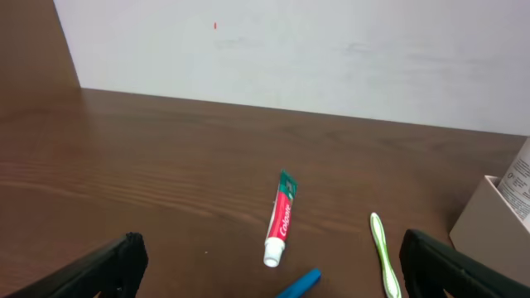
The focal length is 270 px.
To back away from the box located at (x=490, y=235), should the gripper move toward the right or left side of the image? Answer: left
If the image centre were the origin and the x-axis pointed right, would the box located at (x=490, y=235)'s x value be positive or negative? Answer: positive
